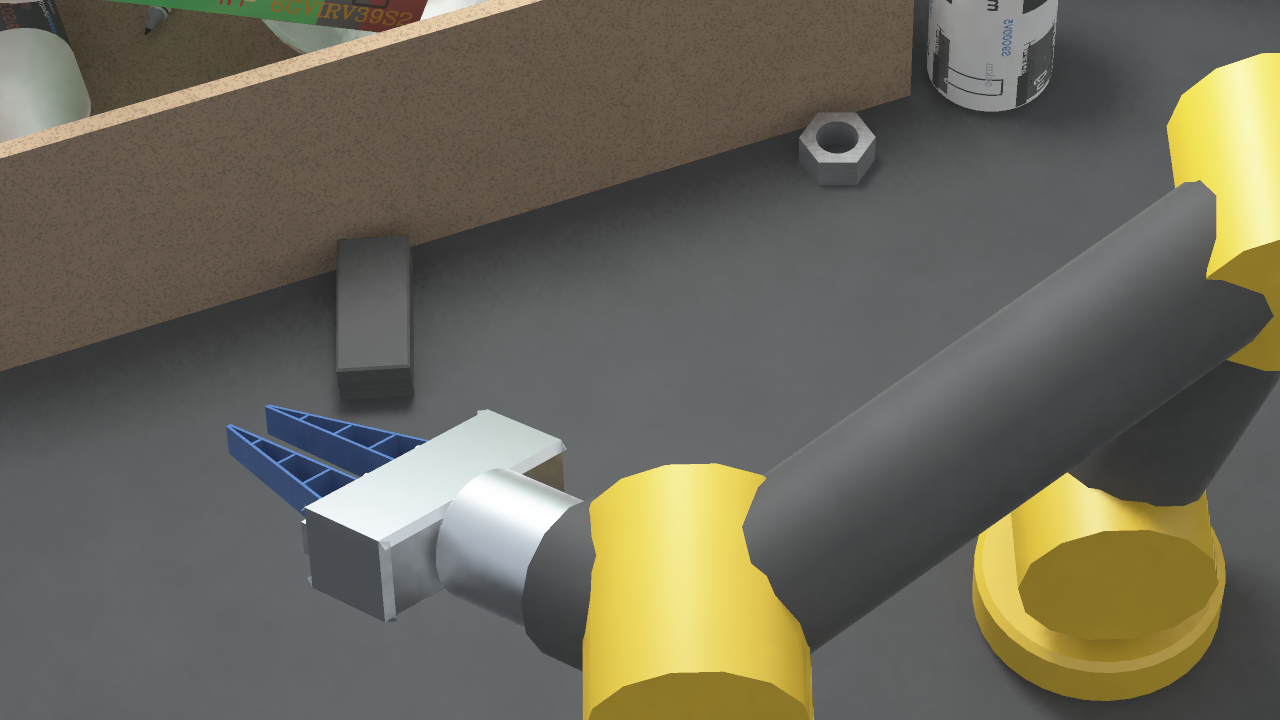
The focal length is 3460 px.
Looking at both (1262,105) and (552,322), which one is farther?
(552,322)

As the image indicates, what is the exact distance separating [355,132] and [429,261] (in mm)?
114

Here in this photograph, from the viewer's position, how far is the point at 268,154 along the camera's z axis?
1897 millimetres

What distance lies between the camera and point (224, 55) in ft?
6.864

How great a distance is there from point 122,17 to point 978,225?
54.2cm

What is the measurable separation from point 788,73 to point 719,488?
0.540 metres

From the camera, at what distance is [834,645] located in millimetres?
1823

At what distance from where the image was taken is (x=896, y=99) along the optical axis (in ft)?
6.742

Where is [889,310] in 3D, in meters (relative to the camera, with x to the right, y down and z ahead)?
(0.141, -0.028, 1.958)

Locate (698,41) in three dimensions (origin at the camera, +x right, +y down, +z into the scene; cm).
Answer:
(3.3, -18.0, 195.2)

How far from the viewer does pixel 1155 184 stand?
2008 mm

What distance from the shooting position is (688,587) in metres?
1.480

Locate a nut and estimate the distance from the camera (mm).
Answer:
(840, 134), 2028 mm

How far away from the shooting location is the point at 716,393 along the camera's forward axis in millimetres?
1927

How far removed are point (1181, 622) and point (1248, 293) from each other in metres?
0.293

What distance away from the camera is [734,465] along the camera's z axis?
6.222ft

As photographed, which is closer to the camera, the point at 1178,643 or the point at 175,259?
the point at 1178,643

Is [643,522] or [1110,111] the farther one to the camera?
[1110,111]
